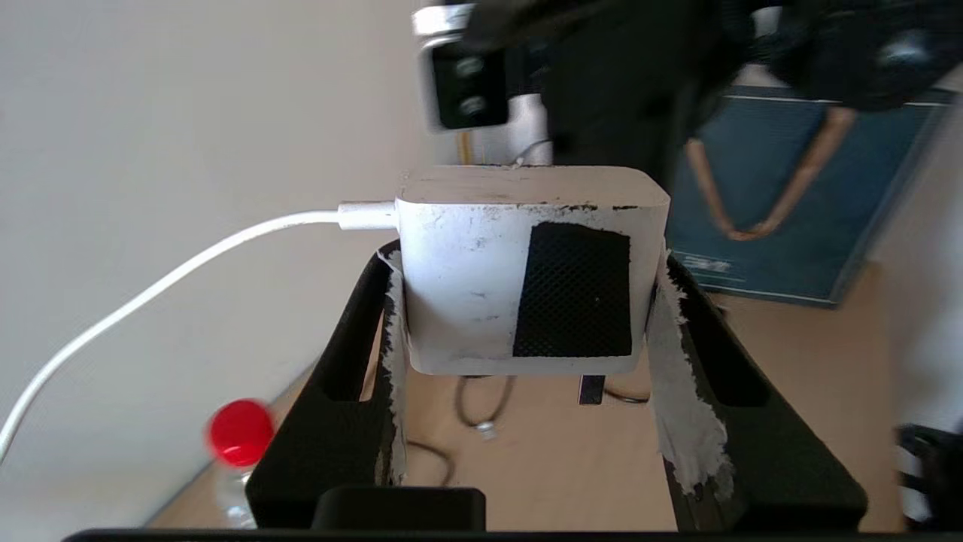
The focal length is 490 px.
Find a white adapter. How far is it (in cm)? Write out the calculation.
Location: (533, 242)
Opposite edges: (403, 270), (656, 270)
Size in the image = 656 − 403 = 253 px
Physical size ≈ 5.8 cm
Distance from the camera = focal length × physical size ÷ size in the image = 490 × 5.8 ÷ 253 = 11.2 cm
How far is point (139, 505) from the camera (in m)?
0.418
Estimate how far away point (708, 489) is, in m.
0.081
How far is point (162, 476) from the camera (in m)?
0.432
